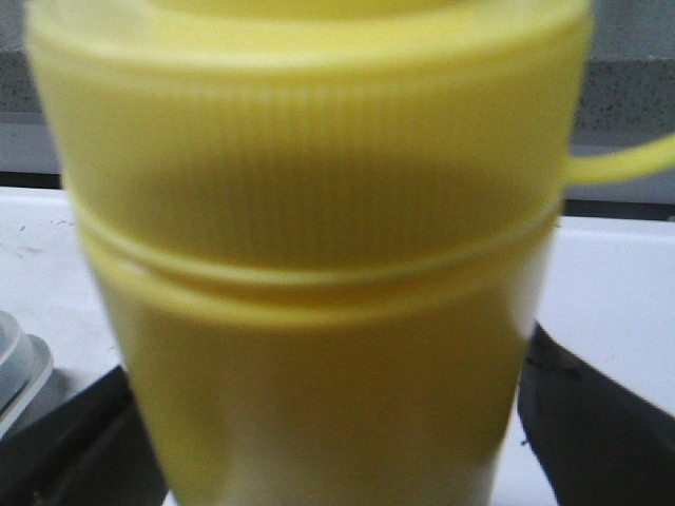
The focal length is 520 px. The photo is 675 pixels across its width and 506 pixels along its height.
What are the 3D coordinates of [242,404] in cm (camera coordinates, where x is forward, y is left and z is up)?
(8.7, 1.5, -2.7)

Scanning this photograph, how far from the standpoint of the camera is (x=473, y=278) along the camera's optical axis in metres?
0.16

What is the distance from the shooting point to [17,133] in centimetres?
34.5

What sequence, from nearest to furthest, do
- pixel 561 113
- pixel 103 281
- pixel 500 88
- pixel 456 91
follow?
1. pixel 456 91
2. pixel 500 88
3. pixel 561 113
4. pixel 103 281

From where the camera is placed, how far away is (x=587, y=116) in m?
0.28

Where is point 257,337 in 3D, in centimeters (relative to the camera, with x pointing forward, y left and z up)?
(9.2, 1.4, -1.7)

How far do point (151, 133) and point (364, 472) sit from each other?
0.11 meters

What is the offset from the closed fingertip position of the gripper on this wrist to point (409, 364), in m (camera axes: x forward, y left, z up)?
(-0.018, -0.011, 0.009)

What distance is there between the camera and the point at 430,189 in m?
0.15

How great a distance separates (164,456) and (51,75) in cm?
25.6

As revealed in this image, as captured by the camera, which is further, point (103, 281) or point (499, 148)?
point (103, 281)

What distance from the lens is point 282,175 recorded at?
12.3cm

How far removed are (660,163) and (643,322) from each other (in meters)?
0.10

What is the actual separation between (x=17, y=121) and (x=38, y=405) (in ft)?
0.69

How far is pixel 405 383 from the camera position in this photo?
0.313ft

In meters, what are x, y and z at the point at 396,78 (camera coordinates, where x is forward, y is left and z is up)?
(0.151, -0.018, 0.047)

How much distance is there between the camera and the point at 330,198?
0.12 meters

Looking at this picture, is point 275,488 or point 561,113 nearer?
point 275,488

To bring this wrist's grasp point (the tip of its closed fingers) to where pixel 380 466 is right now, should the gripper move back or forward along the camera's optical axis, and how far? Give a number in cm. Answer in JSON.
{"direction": "back", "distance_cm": 2.4}

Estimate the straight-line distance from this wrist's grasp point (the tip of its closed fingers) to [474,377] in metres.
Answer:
0.03

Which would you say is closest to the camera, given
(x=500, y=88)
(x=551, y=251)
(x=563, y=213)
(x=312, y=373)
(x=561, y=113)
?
(x=312, y=373)

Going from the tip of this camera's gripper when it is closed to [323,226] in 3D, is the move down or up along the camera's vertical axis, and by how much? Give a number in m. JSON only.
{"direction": "up", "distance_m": 0.035}

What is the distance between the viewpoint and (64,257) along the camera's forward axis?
29.4cm

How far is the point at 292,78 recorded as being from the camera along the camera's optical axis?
14.1 cm

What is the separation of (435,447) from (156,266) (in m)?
0.08

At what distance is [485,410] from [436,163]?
6.6cm
